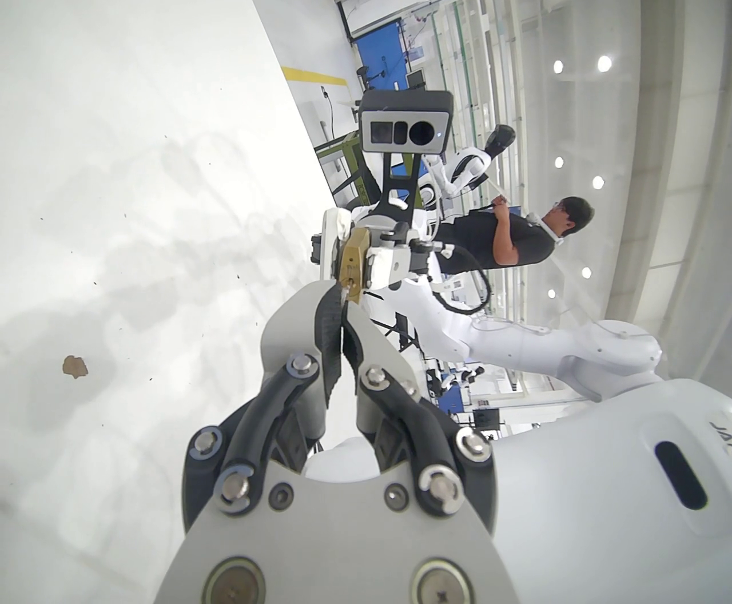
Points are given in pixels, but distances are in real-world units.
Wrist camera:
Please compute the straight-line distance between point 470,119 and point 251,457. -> Straight line: 643.1 centimetres.
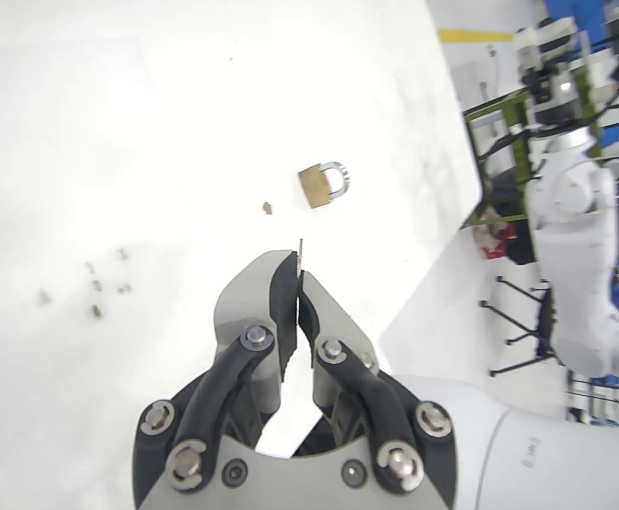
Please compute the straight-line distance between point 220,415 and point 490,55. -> Straight line: 369.2 centimetres.
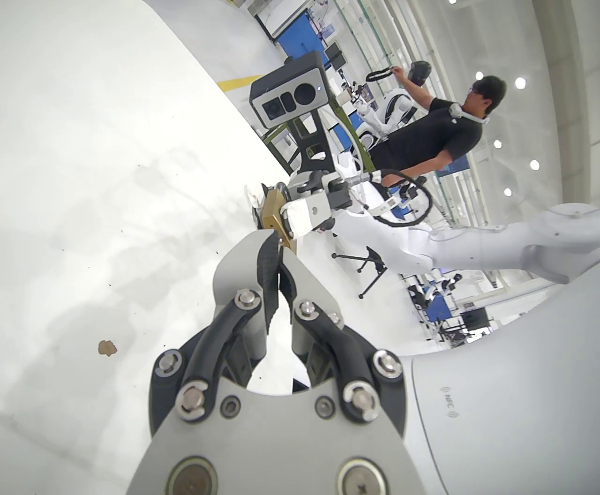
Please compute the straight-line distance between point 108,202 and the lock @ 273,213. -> Straight line: 19.1 centimetres.
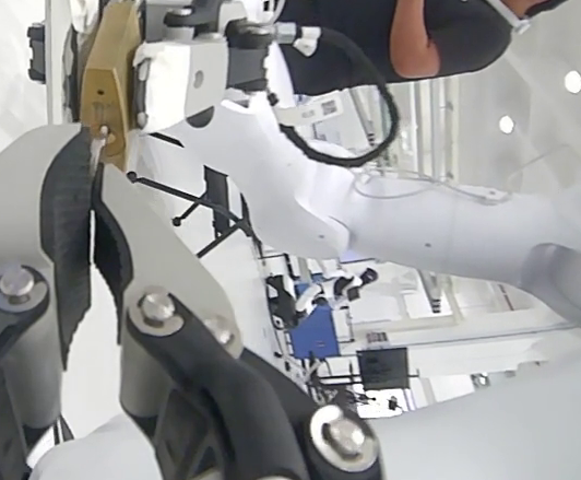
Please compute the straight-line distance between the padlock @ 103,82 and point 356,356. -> Straight line: 532.7 centimetres.
